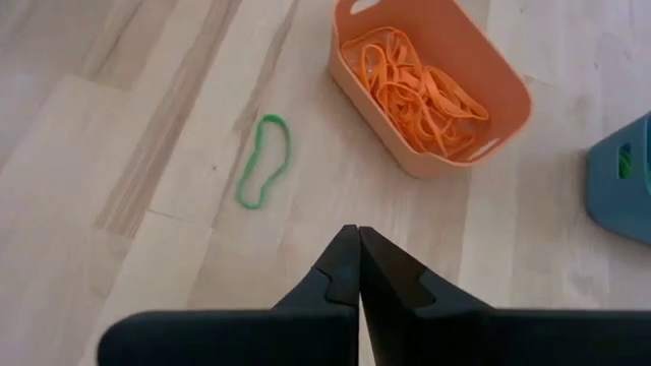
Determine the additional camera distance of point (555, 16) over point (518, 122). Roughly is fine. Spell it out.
Thirteen centimetres
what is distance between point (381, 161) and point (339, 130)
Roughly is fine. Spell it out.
Four centimetres
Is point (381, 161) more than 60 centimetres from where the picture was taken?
Nope
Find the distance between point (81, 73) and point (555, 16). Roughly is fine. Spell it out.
Forty-seven centimetres
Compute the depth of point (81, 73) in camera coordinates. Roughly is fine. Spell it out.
Twenty-four centimetres
